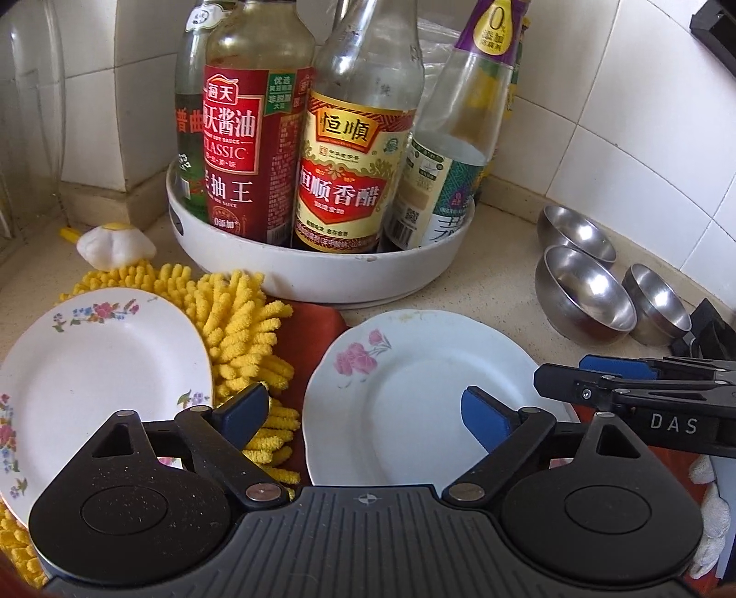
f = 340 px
1. What is the distance between the camera and the white turntable tray at (322, 272)?
21.8 cm
2. Compared to the yellow chenille cloth at (239, 322), how much farther from the lens is point (522, 329)?
10.2 cm
3. I need to know if the egg-shaped toy is closer than 8 cm to the camera.
no
4. So how far away from us is point (554, 43) in this picture?
28.5 cm
5. What's the depth to point (215, 362)?
17.8 cm
